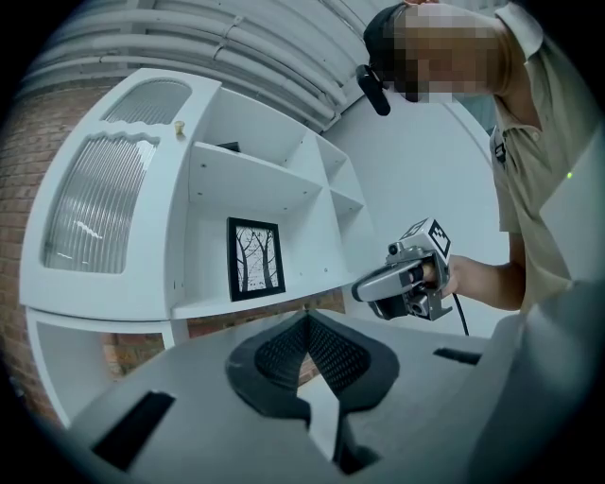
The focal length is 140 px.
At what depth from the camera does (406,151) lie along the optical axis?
2.469 ft

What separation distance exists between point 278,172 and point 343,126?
1.304 metres

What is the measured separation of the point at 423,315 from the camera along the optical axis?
15.7 centimetres

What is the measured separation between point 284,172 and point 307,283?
386mm

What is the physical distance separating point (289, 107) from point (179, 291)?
4.432 ft

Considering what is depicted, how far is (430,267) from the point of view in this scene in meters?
0.163

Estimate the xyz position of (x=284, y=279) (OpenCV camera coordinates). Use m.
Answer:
(-0.043, 0.083, 0.294)

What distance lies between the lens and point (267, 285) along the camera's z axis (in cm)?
26.7

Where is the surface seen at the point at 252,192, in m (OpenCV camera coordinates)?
(-0.168, -0.157, 0.439)

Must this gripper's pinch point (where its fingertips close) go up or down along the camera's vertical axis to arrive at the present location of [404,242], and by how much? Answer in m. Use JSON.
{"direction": "up", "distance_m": 0.050}

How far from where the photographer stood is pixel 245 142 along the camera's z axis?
545mm

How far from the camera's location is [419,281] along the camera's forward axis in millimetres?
168

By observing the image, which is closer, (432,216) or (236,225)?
(236,225)

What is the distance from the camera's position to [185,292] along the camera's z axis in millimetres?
335

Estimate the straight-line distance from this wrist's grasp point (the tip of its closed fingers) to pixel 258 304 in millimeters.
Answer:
159

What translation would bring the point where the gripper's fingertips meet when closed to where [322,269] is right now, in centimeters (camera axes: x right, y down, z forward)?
(5.3, 4.4, 35.2)

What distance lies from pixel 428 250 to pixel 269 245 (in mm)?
283

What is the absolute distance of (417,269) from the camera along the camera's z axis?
170 millimetres

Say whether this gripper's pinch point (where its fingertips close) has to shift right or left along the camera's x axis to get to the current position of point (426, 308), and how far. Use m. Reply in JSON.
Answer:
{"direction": "right", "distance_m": 0.167}

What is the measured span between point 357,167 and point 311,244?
899 mm

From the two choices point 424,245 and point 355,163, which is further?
point 355,163

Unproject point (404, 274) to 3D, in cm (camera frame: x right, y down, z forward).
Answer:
(13.1, 4.5, 16.3)

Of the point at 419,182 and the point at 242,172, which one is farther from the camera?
the point at 419,182

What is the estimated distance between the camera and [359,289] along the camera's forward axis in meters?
0.167

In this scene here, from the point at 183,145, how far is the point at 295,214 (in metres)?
0.444

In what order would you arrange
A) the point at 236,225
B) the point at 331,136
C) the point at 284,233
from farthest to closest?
1. the point at 331,136
2. the point at 284,233
3. the point at 236,225

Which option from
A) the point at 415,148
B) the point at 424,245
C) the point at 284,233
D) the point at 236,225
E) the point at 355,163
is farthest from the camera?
the point at 355,163
